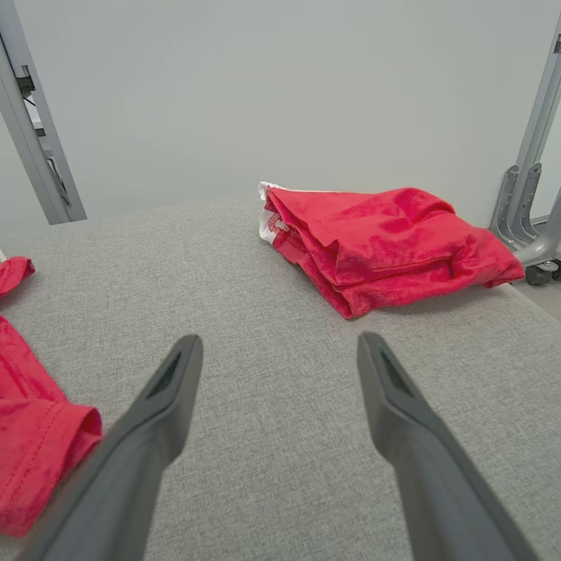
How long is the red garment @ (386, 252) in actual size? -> Roughly 18.6 centimetres
